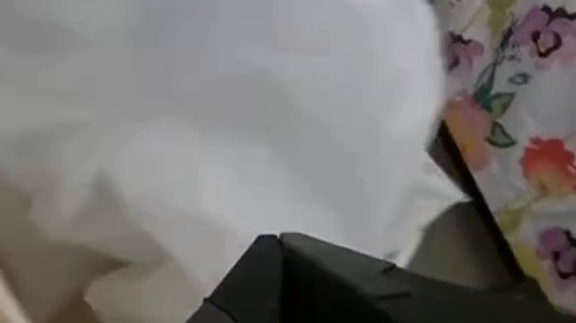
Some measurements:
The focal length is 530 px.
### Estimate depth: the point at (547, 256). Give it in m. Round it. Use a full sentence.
The z-distance from the camera to the point at (547, 256) is 1.3 m.

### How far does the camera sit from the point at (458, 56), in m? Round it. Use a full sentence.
The estimated depth of the point at (458, 56) from the camera is 1.5 m.

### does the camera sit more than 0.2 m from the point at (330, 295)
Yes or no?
No

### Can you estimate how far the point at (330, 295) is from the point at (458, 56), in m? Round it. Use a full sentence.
Between the point at (458, 56) and the point at (330, 295), the distance is 1.5 m.

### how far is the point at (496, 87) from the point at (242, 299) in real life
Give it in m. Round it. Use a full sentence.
The point at (242, 299) and the point at (496, 87) are 1.4 m apart.

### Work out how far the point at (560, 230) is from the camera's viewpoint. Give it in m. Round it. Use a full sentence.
The point at (560, 230) has a depth from the camera of 1.3 m.

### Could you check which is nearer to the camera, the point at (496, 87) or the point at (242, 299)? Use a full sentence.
In the comparison between the point at (496, 87) and the point at (242, 299), the closer to the camera is the point at (242, 299).

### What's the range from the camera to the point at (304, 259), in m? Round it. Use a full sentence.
Measured from the camera, the point at (304, 259) is 0.1 m away.

